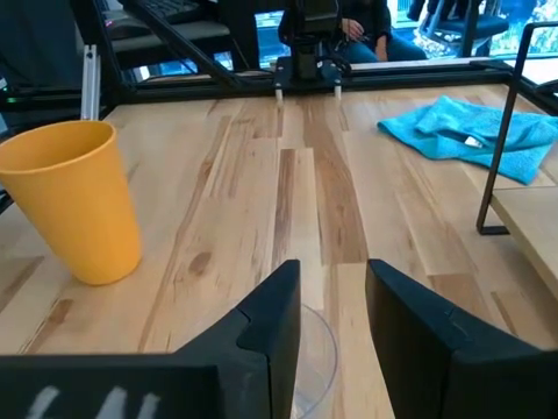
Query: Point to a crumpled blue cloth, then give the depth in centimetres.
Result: <470, 126>, 50.4 centimetres
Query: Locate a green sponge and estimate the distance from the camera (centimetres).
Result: I can't find the green sponge in this picture.
